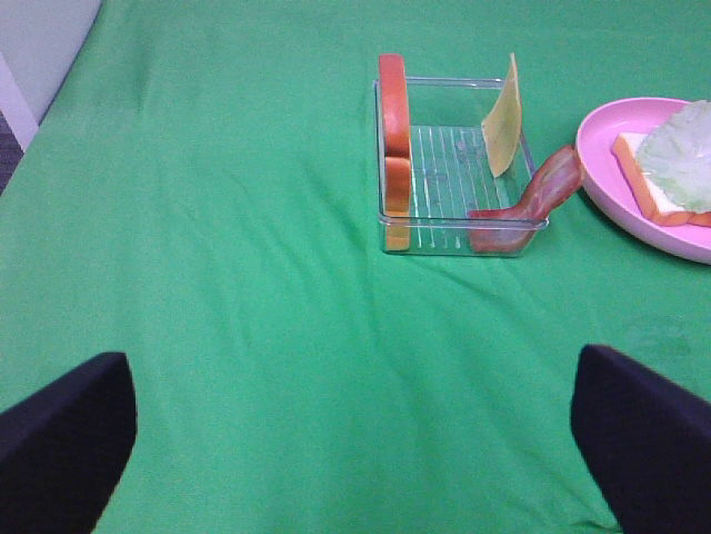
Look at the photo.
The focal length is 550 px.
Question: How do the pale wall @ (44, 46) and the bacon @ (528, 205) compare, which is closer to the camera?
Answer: Looks like the bacon.

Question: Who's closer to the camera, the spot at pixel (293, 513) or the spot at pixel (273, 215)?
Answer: The spot at pixel (293, 513) is nearer.

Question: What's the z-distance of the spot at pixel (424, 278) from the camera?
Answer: I'd estimate 44.2cm.

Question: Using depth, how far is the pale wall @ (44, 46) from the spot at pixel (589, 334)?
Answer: ~58.1cm

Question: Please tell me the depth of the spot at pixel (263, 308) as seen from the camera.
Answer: I'd say 41.7cm.

